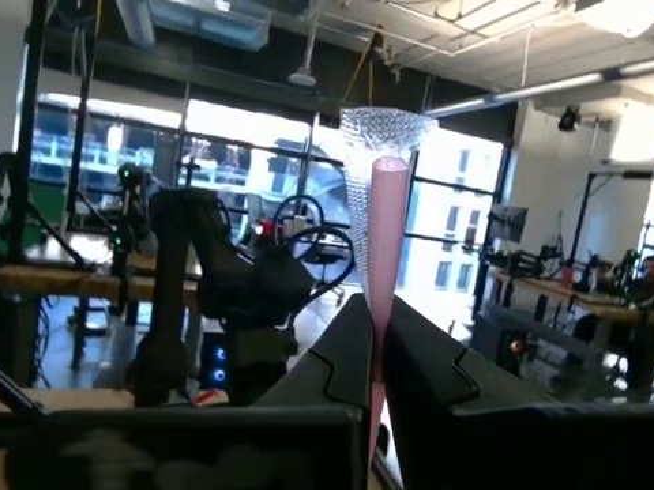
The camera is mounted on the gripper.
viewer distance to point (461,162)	5.07 m
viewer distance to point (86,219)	2.56 m
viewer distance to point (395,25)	4.11 m
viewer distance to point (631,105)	4.95 m
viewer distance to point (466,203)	5.08 m
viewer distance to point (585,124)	5.06 m
